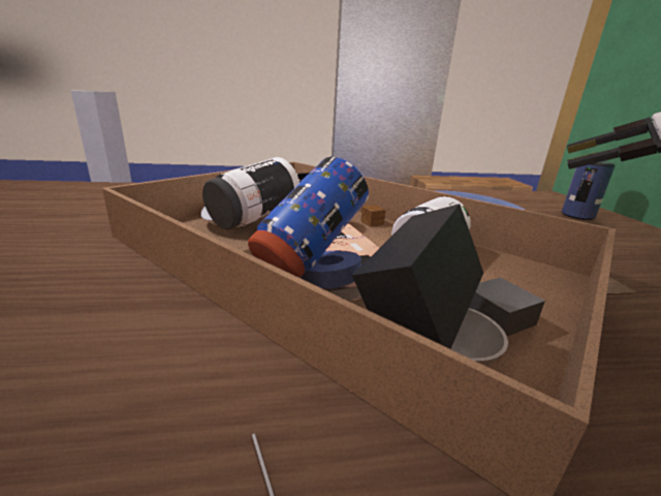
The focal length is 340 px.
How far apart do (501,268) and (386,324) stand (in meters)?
0.34

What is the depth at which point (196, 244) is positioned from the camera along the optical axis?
371 millimetres

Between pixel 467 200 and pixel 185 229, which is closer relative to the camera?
pixel 185 229

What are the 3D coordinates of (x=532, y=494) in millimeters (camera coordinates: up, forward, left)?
(-142, 199, -117)

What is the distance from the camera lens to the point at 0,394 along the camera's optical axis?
25.7 cm

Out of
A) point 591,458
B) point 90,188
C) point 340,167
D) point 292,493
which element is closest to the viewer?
point 292,493

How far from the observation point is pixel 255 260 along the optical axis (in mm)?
313

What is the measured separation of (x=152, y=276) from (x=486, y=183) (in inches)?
82.02

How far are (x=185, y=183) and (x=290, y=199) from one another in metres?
0.34

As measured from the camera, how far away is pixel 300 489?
0.21 m

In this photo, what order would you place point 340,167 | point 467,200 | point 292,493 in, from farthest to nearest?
point 467,200, point 340,167, point 292,493

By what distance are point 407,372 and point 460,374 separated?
3.8 centimetres

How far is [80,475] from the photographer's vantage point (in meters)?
0.21

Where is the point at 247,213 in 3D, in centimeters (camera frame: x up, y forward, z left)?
(4.4, 44.1, 10.7)

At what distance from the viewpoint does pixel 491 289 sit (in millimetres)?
372

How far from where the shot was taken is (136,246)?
48.4 cm

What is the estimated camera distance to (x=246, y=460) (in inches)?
8.70

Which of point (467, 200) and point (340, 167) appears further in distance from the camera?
point (467, 200)

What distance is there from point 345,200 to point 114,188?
37.7 centimetres

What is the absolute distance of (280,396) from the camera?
26.9 centimetres

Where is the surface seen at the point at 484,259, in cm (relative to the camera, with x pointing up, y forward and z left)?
(-1.8, 52.0, -23.3)

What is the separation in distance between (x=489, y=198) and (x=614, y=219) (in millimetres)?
269

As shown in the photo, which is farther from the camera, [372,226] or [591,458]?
[372,226]
